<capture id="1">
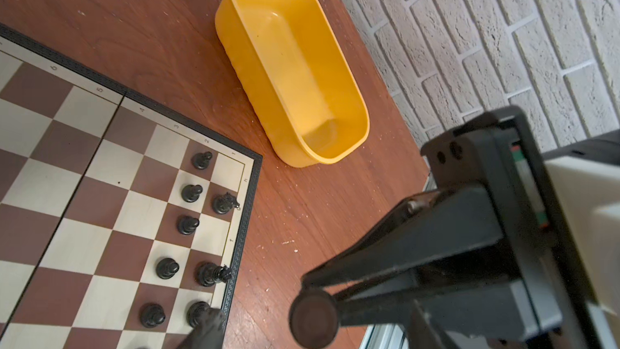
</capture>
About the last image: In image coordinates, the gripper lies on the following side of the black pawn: right.
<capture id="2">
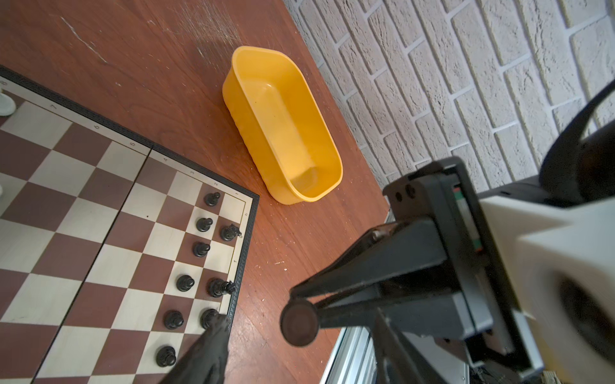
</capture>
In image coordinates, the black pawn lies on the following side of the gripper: left.
